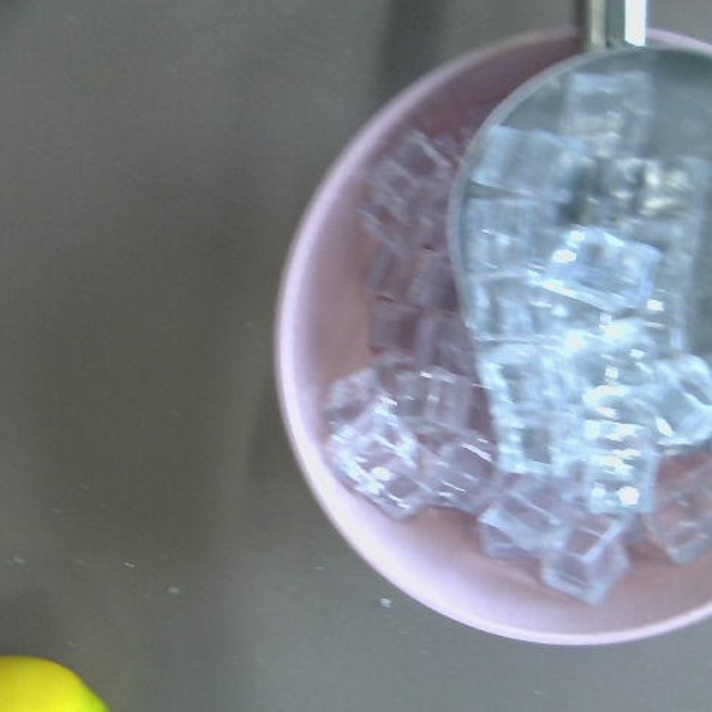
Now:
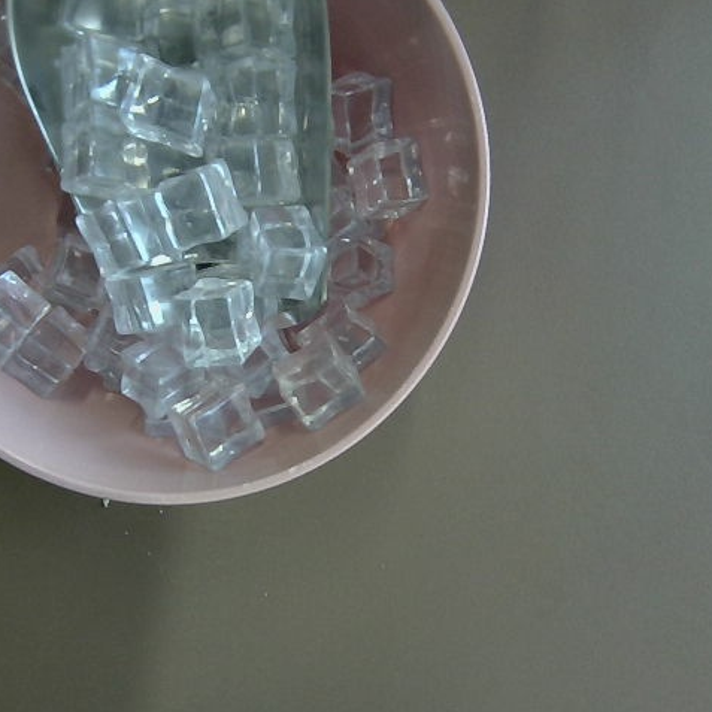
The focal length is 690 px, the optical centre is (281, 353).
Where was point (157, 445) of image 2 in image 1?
[502, 567]
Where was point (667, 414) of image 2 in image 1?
out of view
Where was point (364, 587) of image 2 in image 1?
[631, 685]
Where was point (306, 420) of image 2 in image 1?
[672, 554]
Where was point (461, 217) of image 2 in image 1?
out of view
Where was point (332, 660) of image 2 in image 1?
out of view
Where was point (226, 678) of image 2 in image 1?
out of view
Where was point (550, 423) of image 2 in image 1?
out of view
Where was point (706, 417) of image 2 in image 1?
out of view
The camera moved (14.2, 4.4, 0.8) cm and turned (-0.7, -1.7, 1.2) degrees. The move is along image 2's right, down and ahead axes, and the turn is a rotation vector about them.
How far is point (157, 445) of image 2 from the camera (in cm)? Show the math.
Match in image 1: (502, 567)
Lens distortion: small
Corrected for the turn = (502, 567) rotated by (0.7, 1.7, -1.2) degrees = (528, 555)
Shift in x = 528 − 157 = 371 px
Pixels from centre = 528 − 281 = 247 px
Depth = (focal length × move right − pixels from centre × move ahead) / shift = (690 × 14.2 − 247 × 0.8) / 371 = (9798 − 197.6) / 371 = 9600.4 / 371 = 25.9 cm
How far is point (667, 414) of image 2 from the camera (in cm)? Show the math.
Match in image 1: out of view, so can't triangulate
Estimated depth ≈ 31.1 cm
